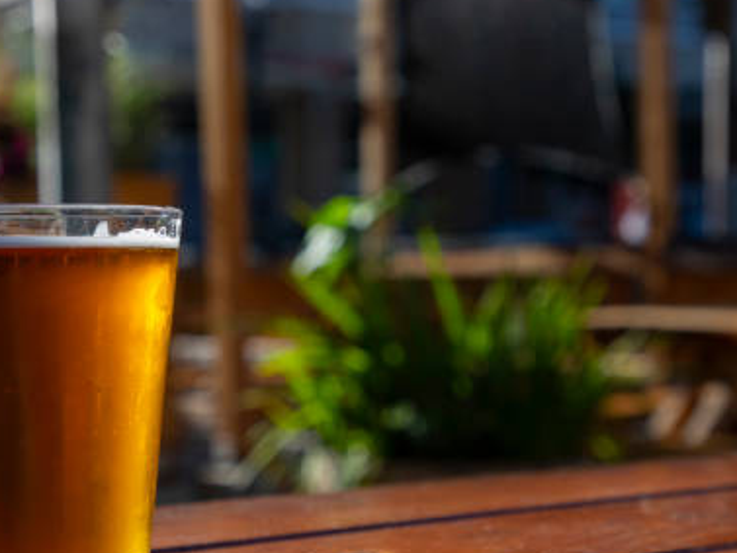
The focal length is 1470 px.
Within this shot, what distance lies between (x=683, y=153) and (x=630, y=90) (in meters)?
7.10

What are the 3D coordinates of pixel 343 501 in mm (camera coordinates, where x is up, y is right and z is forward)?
(-162, -18, 1055)

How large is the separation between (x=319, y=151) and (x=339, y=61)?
2.16 metres

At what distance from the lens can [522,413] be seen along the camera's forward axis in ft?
9.24

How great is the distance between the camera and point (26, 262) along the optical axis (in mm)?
678

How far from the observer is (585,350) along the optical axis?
304cm

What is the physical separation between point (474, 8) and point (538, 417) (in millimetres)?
2668

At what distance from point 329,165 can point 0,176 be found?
1407cm

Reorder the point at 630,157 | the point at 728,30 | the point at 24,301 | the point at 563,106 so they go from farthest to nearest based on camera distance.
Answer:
the point at 728,30 → the point at 630,157 → the point at 563,106 → the point at 24,301

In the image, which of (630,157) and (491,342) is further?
(630,157)

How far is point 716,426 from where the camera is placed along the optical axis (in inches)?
180

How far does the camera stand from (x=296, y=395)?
119 inches

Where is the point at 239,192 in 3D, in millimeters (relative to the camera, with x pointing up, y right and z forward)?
(274, -420, 4792)

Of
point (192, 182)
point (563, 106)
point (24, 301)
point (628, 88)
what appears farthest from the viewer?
point (192, 182)

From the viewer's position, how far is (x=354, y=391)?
2.89m

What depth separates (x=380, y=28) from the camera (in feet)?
18.0

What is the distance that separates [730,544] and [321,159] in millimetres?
17667

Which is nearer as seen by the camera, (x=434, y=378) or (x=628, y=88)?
(x=434, y=378)

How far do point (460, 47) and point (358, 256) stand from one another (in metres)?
2.27

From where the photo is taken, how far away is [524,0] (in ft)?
16.8

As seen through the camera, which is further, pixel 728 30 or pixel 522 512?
pixel 728 30

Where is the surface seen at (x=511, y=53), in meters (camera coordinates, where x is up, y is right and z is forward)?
(0.77, 0.50, 5.14)

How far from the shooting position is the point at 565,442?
2847mm
